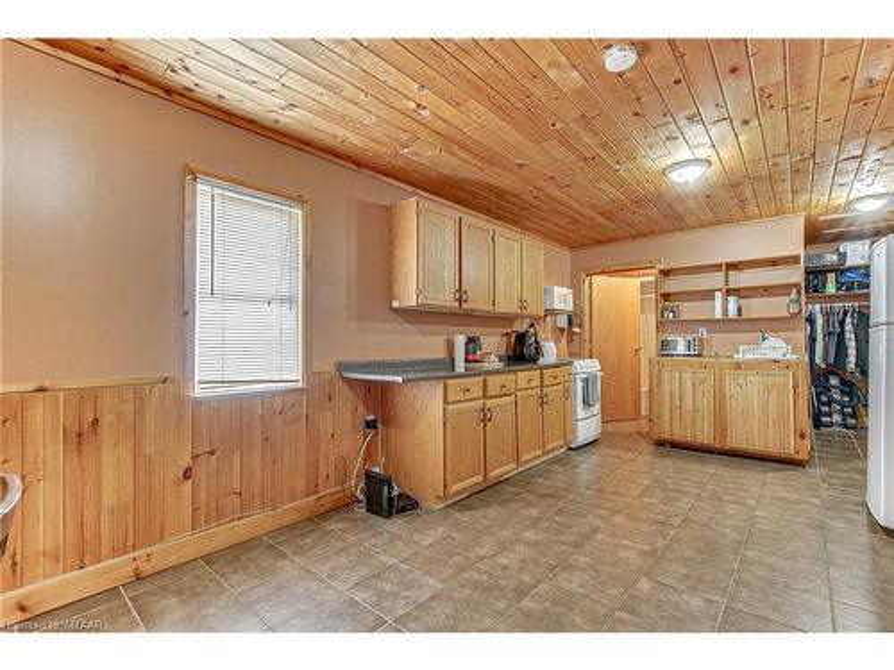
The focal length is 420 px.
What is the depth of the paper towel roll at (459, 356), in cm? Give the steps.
Edges: (459, 334), (458, 372)
True size: about 34.7 cm
Apparent size = sqrt((459 - 458)^2 + (372 - 334)^2) = 38 px
Distance from the camera = focal length * true size / apparent size = 420 * 34.7 / 38 = 383.5 cm
